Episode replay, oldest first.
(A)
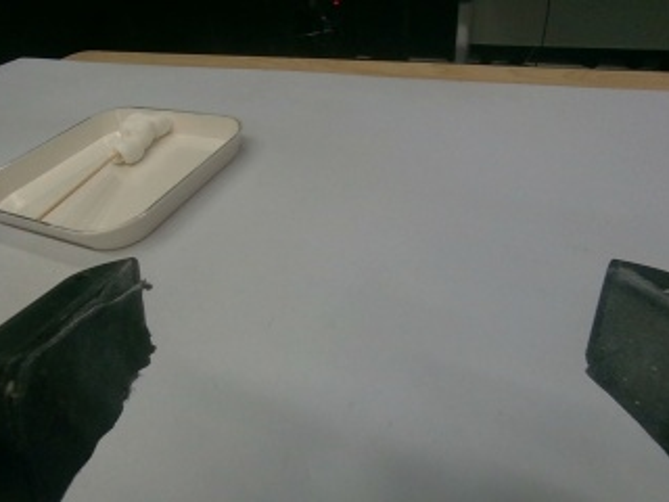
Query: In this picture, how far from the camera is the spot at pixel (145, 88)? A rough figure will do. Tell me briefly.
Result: Looks like 470 mm.
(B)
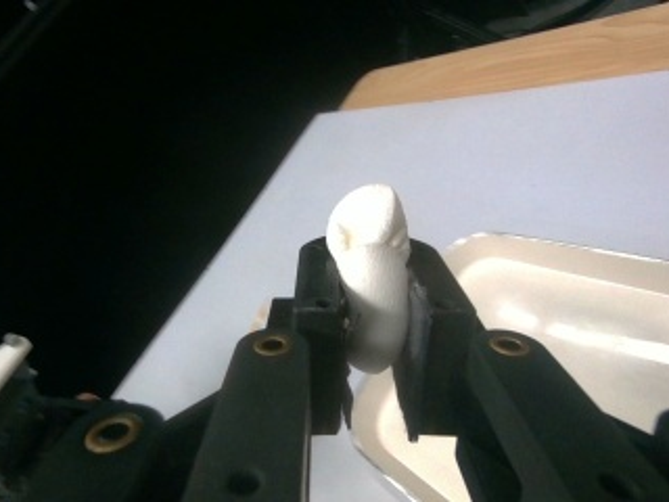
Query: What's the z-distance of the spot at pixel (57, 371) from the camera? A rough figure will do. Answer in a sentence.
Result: It's 916 mm away.
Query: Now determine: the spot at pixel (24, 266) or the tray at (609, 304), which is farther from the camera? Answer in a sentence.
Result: The spot at pixel (24, 266) is more distant.
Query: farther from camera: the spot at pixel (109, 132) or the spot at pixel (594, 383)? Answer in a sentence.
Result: I think the spot at pixel (109, 132).
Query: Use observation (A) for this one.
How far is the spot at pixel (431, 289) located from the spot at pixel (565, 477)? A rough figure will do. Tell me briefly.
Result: 92 mm
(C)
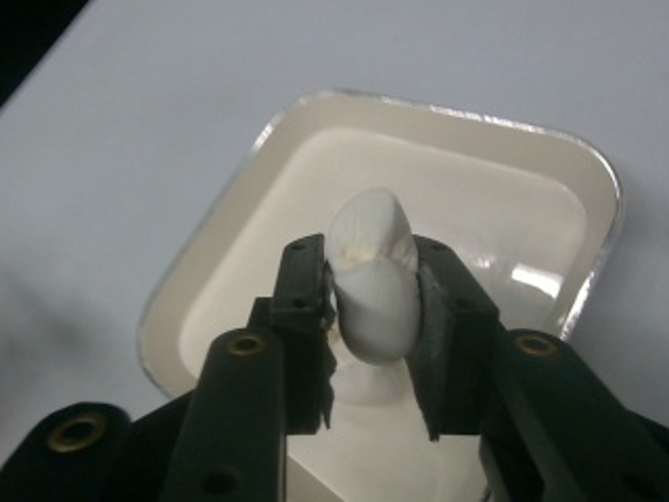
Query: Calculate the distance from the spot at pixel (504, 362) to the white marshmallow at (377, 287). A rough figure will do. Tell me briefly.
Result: About 27 mm.
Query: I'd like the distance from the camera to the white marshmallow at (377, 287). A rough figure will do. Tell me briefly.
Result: Approximately 86 mm.
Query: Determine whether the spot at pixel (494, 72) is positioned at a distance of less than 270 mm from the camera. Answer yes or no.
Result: yes
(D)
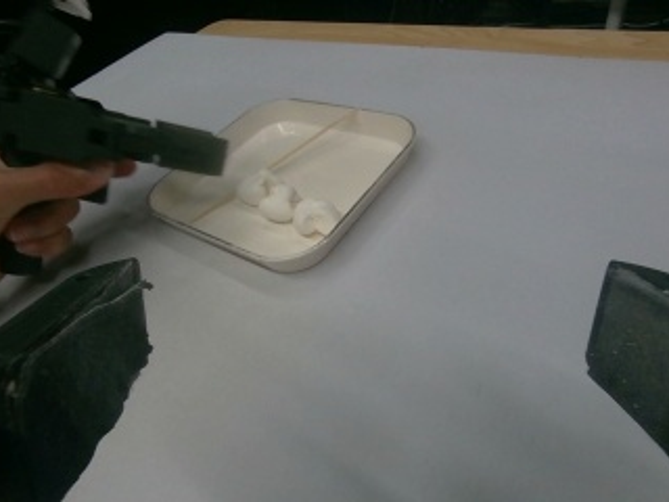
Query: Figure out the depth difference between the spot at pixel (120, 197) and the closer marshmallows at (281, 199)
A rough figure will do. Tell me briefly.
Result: Something like 67 mm.
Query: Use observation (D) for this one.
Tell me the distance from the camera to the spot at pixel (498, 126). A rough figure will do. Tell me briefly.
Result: Close to 319 mm.
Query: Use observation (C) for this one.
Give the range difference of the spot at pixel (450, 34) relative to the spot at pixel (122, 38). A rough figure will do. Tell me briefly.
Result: Roughly -143 mm.
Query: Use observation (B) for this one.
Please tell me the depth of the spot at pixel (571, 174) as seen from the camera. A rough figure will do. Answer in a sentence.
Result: It's 289 mm away.
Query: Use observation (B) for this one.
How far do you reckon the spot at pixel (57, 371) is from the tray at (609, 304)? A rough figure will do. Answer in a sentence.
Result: The distance is about 1012 mm.
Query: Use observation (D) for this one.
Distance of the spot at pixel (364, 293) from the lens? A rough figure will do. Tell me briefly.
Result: Roughly 238 mm.
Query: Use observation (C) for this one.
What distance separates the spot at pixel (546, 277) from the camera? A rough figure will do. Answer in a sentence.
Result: The spot at pixel (546, 277) sits about 155 mm away.
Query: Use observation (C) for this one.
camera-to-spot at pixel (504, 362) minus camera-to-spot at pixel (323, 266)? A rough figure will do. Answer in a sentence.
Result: I'd say -26 mm.
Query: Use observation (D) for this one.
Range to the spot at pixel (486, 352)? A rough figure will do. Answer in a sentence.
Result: That's 202 mm.
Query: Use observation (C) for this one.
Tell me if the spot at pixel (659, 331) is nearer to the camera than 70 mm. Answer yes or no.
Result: no
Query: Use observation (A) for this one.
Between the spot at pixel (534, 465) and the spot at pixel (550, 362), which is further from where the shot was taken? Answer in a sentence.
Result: It would be the spot at pixel (550, 362).
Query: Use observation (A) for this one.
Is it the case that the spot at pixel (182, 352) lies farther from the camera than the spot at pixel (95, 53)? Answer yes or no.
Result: no
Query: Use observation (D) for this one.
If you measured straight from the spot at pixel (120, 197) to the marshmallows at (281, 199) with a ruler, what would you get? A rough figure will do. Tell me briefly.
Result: Roughly 152 mm in a straight line.
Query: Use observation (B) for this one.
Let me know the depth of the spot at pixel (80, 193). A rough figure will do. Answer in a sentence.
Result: The spot at pixel (80, 193) sits about 891 mm away.
